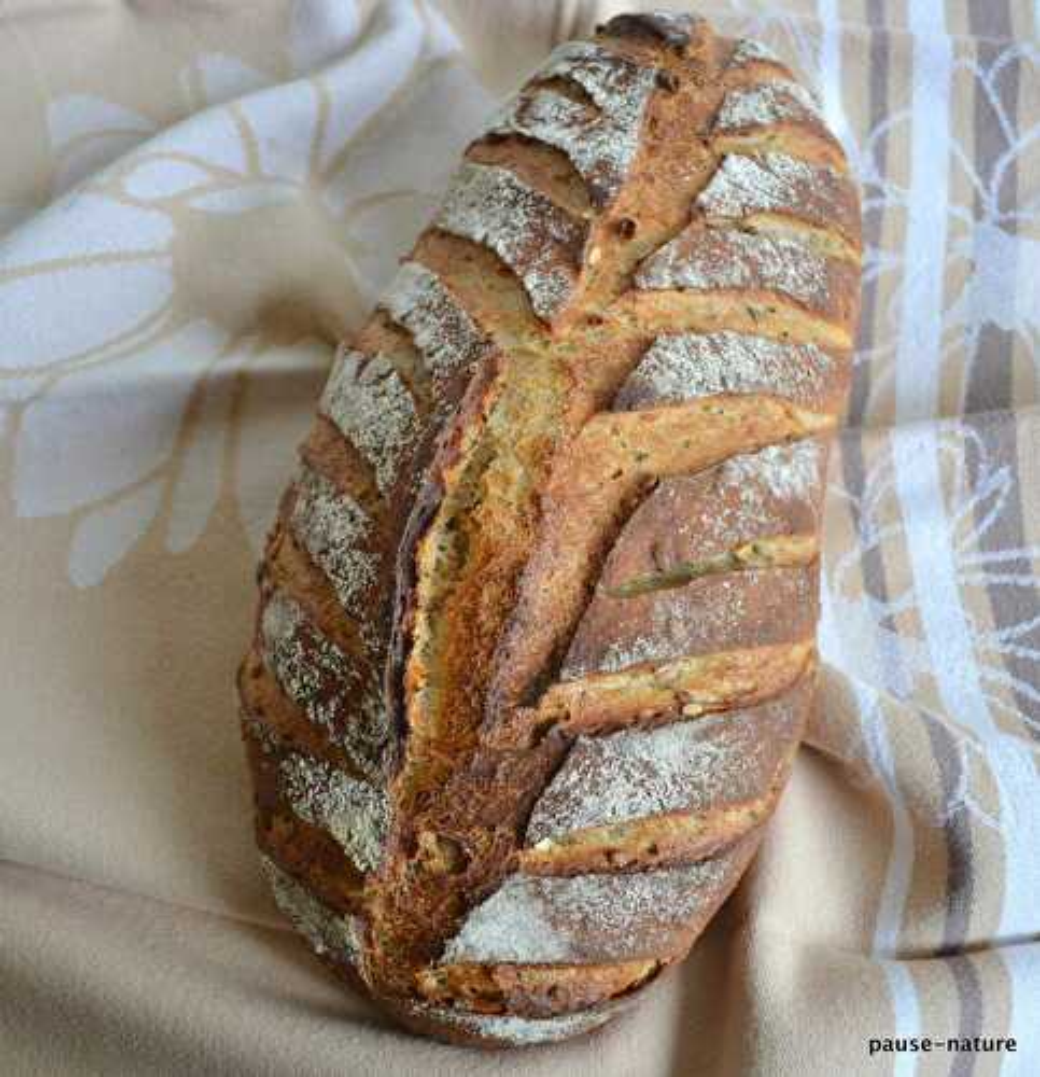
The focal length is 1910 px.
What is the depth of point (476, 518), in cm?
48.1
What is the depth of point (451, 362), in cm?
50.0
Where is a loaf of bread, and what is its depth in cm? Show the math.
Location: (558, 541)
Opposite edges: (429, 1032), (705, 24)
Size in the image = √((705 − 429)² + (1032 − 24)²) = 1045 px
True size ≈ 27.0 cm
Depth = focal length × true size ÷ size in the image = 1910 × 27.0 ÷ 1045 = 49.3 cm
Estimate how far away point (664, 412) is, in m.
0.491
